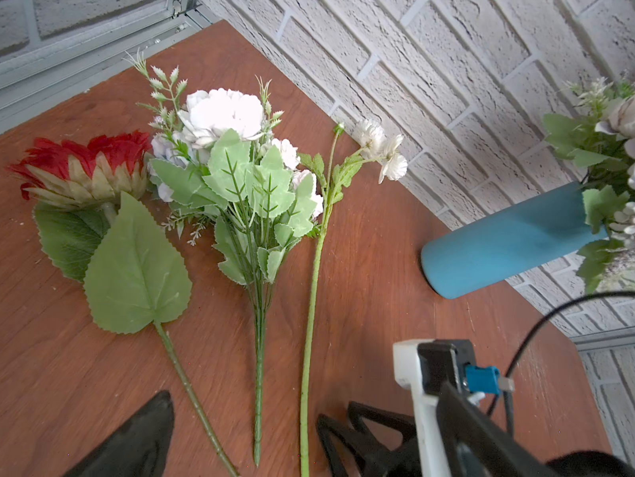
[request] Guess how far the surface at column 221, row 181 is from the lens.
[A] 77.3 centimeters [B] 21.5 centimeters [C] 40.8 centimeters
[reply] [B]
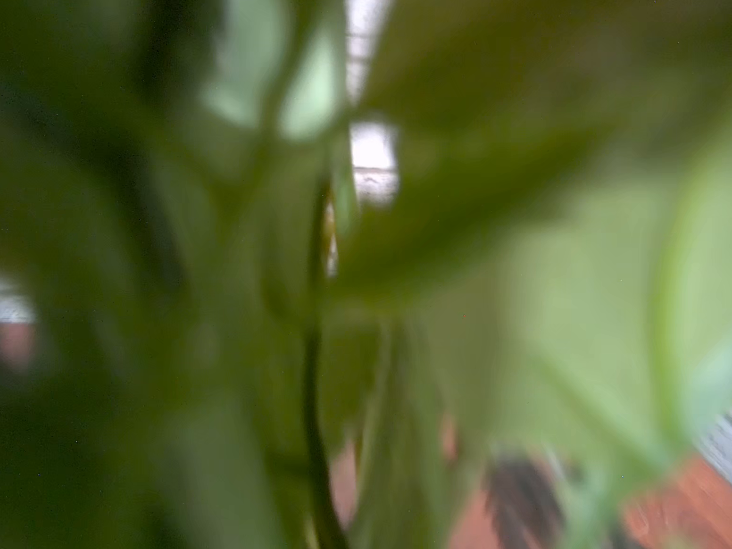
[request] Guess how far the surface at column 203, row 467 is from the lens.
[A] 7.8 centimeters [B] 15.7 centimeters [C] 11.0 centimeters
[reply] [B]
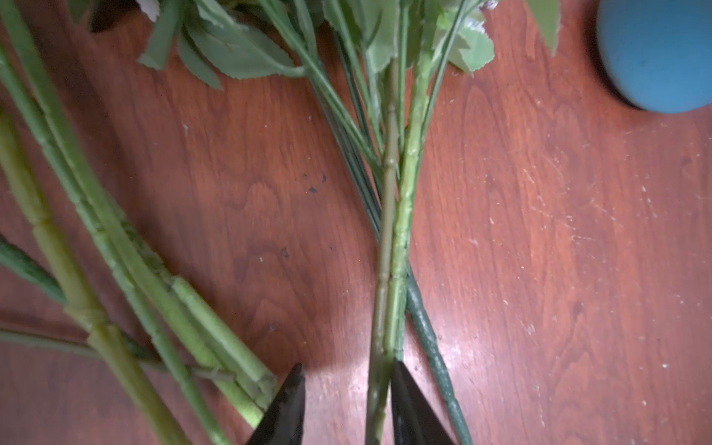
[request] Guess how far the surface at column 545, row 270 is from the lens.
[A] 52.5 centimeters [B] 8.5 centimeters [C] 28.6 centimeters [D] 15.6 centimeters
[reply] [D]
